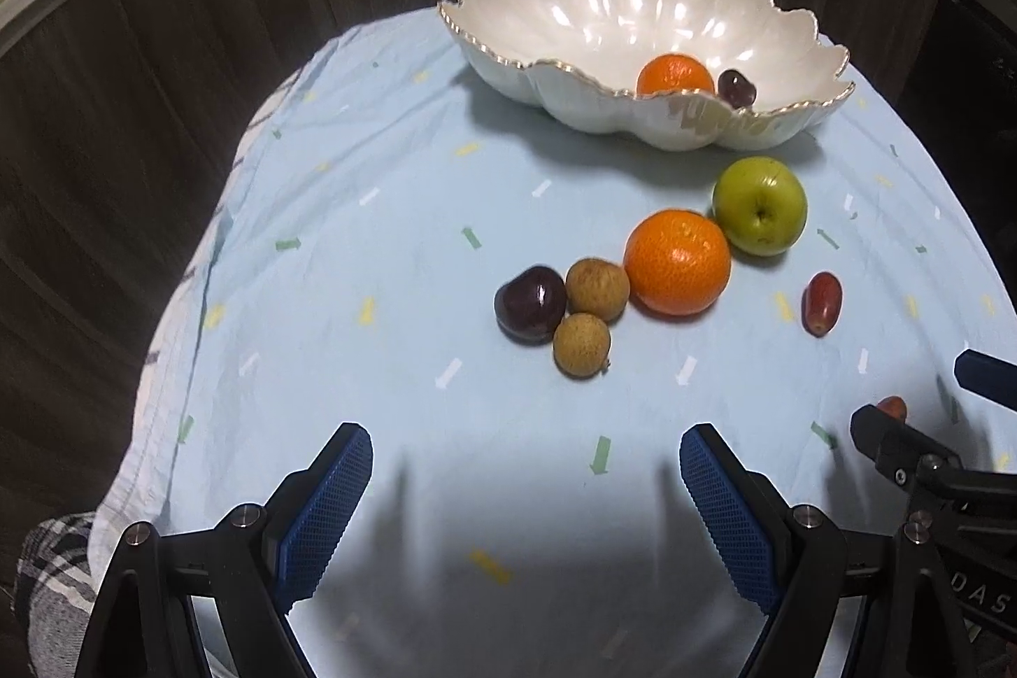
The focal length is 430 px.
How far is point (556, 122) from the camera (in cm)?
24.9
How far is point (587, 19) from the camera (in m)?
0.312
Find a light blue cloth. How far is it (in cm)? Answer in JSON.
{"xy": [497, 580], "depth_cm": 12.7}
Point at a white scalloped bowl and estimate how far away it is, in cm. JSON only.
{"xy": [564, 36], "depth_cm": 30.5}
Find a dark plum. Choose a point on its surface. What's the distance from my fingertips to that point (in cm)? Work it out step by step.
Where the fingertips would meet: pixel (524, 424), depth ≈ 13.1 cm
Dark plum: pixel (529, 305), depth ≈ 16.2 cm
Ahead = object depth − fingertip depth = 16.2 − 13.1 = 3.1 cm
Right of the fingertips ≈ 0.2 cm
Down from the fingertips ≈ -3.7 cm
Distance = √(ahead² + right² + down²) = √(3.1² + 0.2² + (-3.7)²) = 4.8 cm
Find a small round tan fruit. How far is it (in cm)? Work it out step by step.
Position in the image: (599, 289)
Opposite edges: (565, 279), (628, 298)
Size in pixels = √((628 − 565)² + (298 − 279)²) = 66 px
Real size ≈ 2.6 cm
Distance from the camera = focal length × real size / size in pixels = 430 × 2.6 / 66 = 16.9 cm
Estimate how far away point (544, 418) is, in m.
0.158
